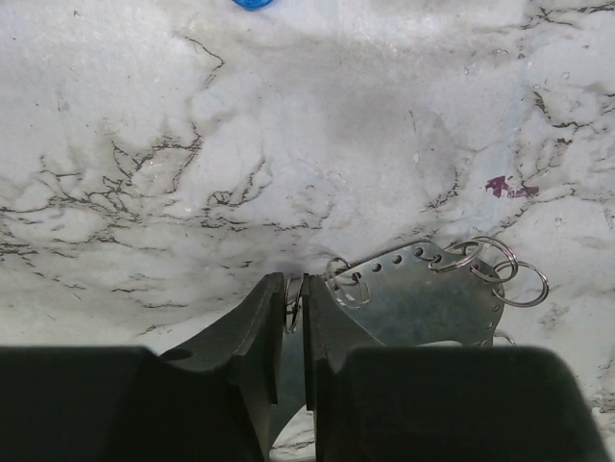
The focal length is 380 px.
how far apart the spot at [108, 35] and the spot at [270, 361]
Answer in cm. roughly 11.4 cm
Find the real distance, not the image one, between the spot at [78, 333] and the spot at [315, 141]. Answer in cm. It comes to 12.6 cm.
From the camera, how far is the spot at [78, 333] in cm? Roughly 15.6 cm.
